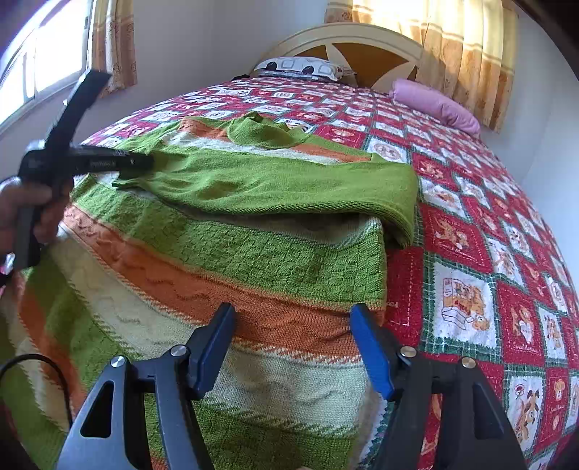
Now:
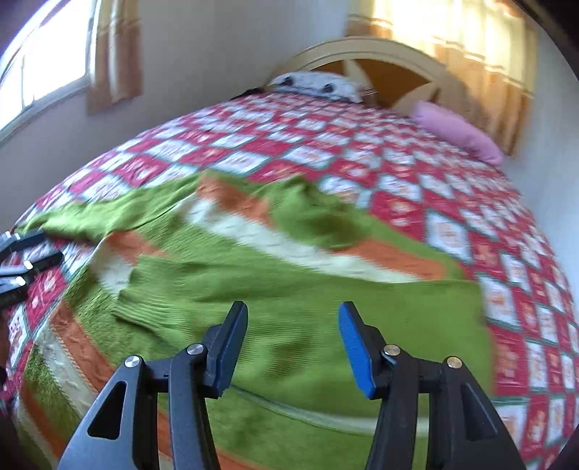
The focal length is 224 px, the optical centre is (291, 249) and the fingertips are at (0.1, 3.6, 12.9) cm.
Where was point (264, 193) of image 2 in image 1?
[226, 125]
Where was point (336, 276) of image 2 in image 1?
[270, 157]
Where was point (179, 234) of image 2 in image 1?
[161, 150]
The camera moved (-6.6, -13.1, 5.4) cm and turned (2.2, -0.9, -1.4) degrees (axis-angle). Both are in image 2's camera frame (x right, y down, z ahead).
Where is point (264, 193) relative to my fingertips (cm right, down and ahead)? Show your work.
Same point in image 1: (226, 125)
Lens distortion: too large to triangulate
Estimated depth ≈ 28.9 cm
Right of the camera ≈ -3.6 cm
Down from the camera ≈ -7.4 cm
Offset = (right, down, depth) - fingertips = (-3.6, -7.4, 28.9) - (0.1, 3.6, 12.9) = (-3.7, -11.0, 16.0) cm
If I closed now, would that point be between the fingertips? no
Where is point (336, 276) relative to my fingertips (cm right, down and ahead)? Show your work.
Same point in image 1: (270, 157)
Lens distortion: too large to triangulate
Estimated depth ≈ 20.6 cm
Right of the camera = (x - centre x) * depth / focal length = (336 - 291) * 20.6 / 224 = 4.1 cm
Down from the camera = (y - centre y) * depth / focal length = (276 - 249) * 20.6 / 224 = 2.5 cm
Offset = (right, down, depth) - fingertips = (4.1, 2.5, 20.6) - (0.1, 3.6, 12.9) = (4.0, -1.1, 7.7) cm
If I closed now, would that point be between the fingertips? no
